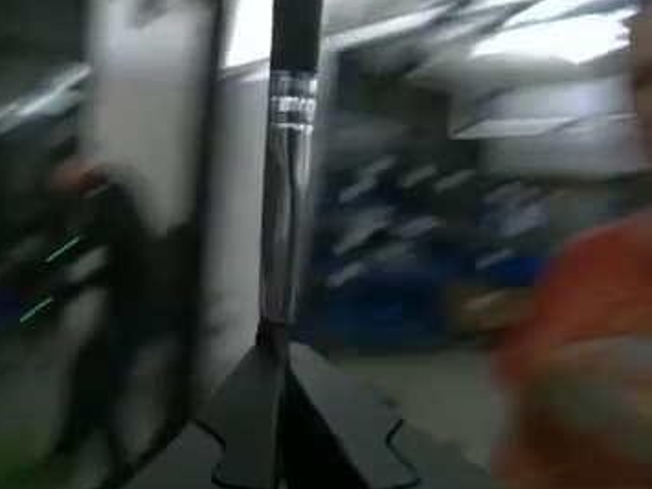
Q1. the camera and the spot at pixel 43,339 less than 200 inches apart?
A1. yes

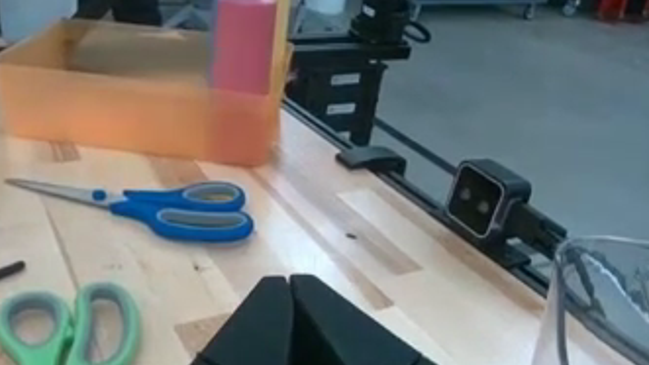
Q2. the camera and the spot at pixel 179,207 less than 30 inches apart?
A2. yes

